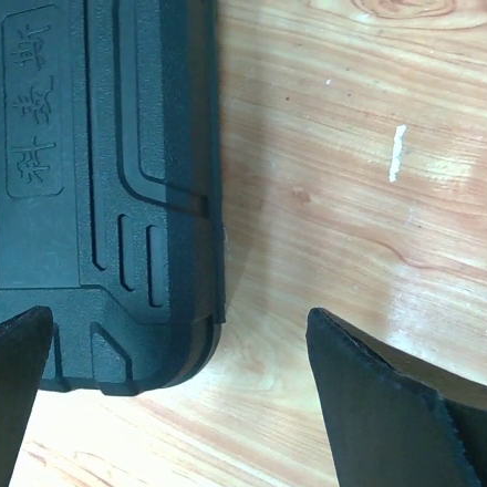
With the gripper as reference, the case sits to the left.
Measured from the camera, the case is 18cm away.
